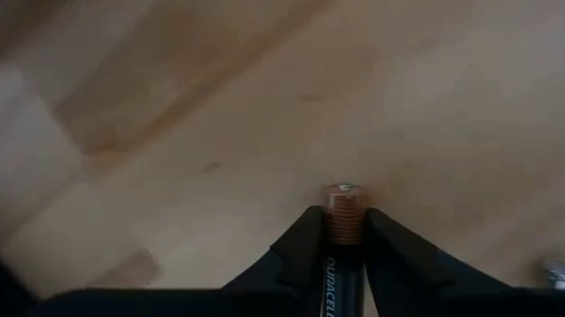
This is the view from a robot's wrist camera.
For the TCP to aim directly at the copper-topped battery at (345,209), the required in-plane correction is 0.0 cm to the right and 0.8 cm up.
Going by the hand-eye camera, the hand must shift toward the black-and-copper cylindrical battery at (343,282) down.
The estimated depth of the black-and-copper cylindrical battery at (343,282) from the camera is 9.7 cm.
